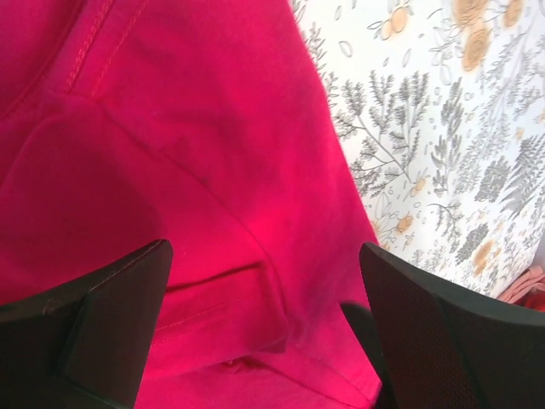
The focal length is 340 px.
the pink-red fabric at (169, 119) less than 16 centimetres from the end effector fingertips Yes.
